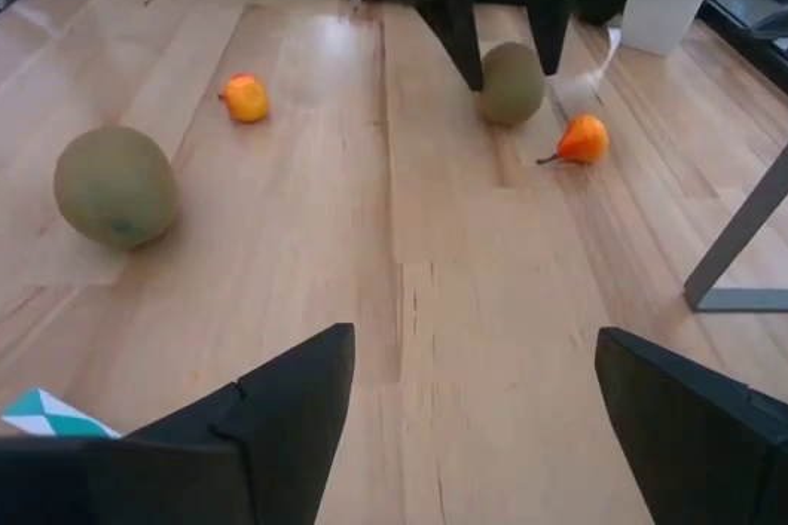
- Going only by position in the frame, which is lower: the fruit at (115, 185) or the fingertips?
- the fingertips
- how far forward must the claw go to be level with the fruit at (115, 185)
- about 0.129 m
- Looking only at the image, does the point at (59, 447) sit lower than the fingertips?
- yes
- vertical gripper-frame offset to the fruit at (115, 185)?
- 0.009 m up
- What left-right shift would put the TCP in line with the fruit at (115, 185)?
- 0.164 m to the left
